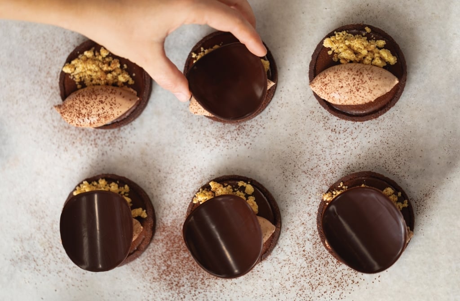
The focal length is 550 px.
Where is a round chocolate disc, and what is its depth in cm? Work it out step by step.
Pixel: (365, 229)
Opposite edges: (336, 196), (394, 262)
Apparent size = √((394 − 336)² + (262 − 196)²) = 88 px
Real size ≈ 7.2 cm
Distance from the camera = focal length × real size ÷ apparent size = 550 × 7.2 ÷ 88 = 45.0 cm
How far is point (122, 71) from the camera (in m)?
0.51
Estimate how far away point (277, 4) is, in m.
0.51
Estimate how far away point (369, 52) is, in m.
0.48
